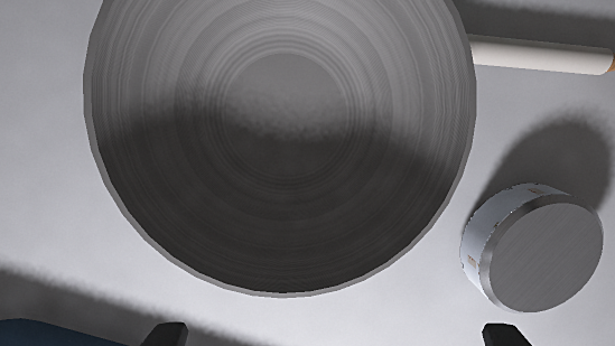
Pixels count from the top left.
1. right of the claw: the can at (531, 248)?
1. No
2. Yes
2. Yes
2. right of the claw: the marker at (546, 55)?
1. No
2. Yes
2. Yes
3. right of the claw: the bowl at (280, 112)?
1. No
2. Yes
1. No
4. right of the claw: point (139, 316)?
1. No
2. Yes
1. No
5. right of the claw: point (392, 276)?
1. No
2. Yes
2. Yes
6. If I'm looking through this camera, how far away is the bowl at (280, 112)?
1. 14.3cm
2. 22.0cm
2. 22.0cm
